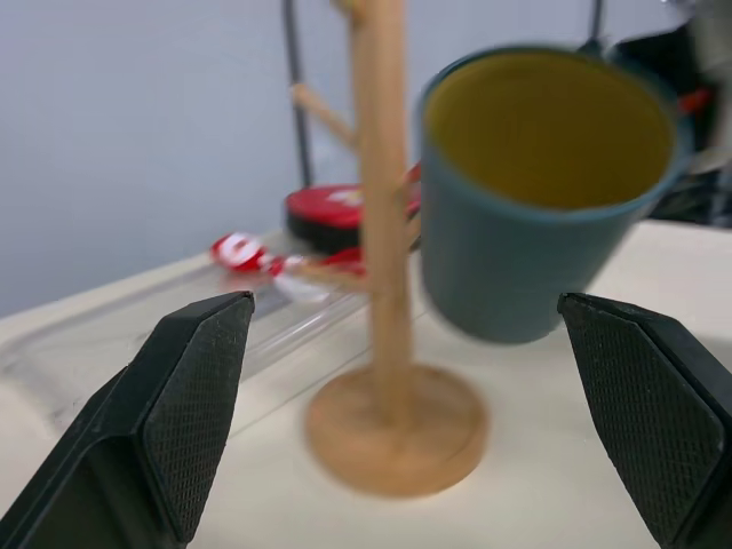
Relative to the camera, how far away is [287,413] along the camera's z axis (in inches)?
13.20

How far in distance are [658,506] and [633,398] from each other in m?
0.02

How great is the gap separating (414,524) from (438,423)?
0.07m

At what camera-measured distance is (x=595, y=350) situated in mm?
87

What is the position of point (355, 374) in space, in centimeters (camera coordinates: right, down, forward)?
(-0.8, 7.6, 35.1)

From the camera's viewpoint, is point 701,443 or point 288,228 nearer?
point 701,443

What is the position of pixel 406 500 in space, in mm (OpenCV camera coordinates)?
(24, 129, 260)

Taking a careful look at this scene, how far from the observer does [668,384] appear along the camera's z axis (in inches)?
2.60

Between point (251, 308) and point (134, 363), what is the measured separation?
0.109 feet

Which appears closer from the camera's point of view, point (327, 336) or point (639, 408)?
point (639, 408)

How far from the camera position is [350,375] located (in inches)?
13.86

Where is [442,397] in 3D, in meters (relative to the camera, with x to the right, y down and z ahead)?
(0.055, 0.087, 0.324)

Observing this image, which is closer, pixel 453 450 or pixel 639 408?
pixel 639 408

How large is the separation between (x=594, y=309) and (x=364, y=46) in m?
0.17

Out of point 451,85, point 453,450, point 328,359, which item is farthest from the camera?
point 328,359

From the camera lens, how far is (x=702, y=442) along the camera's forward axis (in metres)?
0.06

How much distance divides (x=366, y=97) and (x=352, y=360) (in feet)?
0.77

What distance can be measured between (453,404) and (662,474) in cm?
25.7

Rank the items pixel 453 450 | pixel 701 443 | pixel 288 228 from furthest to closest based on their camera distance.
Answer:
pixel 288 228 > pixel 453 450 > pixel 701 443

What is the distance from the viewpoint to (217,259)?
573mm

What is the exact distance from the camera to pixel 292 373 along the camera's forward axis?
15.01 inches

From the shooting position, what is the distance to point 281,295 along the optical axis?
50.1 centimetres

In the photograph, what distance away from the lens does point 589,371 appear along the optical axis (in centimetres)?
8.9
